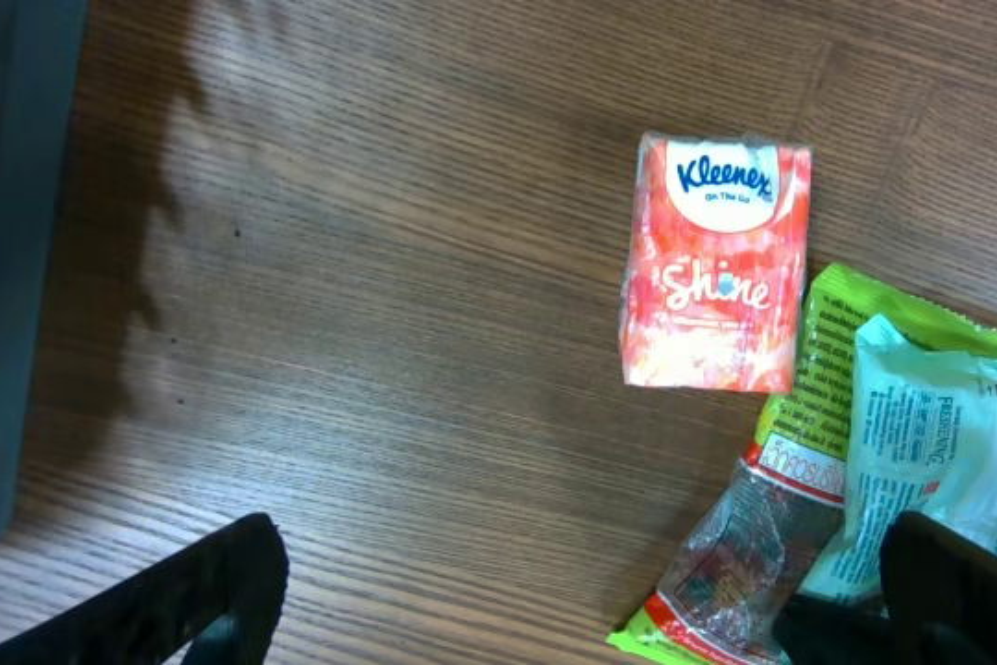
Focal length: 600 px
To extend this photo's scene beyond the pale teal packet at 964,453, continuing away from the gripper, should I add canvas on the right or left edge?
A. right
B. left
A
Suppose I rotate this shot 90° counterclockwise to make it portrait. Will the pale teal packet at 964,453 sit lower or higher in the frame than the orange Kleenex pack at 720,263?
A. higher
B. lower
A
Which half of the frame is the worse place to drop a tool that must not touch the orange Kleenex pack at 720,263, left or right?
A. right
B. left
A
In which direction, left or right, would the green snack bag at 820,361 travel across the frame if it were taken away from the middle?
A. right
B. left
A
